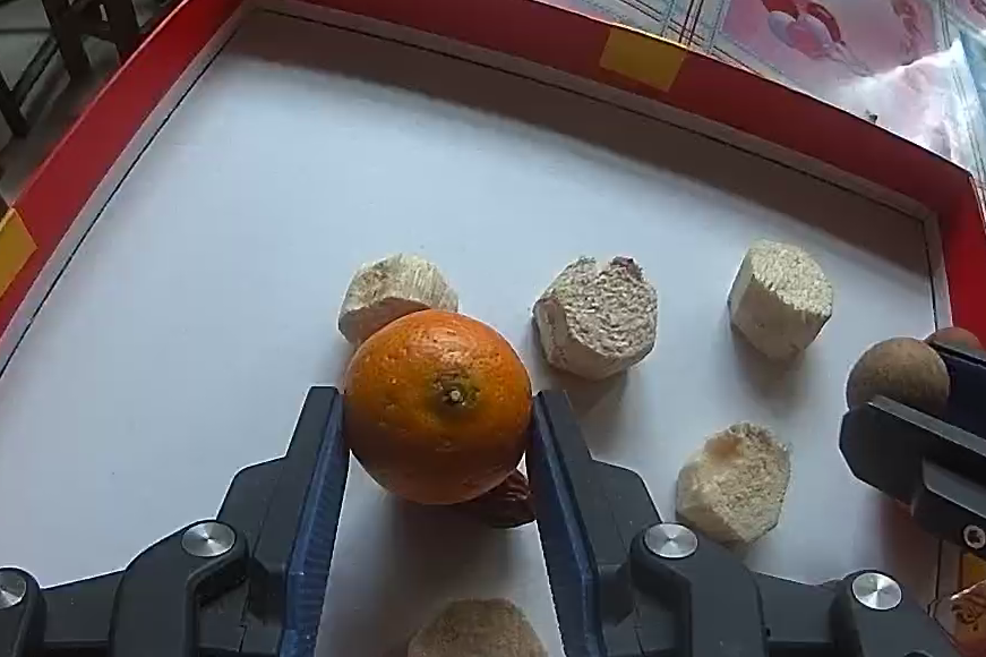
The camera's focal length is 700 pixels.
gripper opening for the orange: 3 centimeters
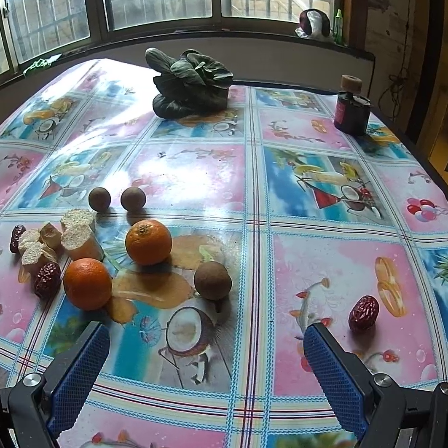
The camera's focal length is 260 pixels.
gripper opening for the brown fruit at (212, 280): 2 centimeters
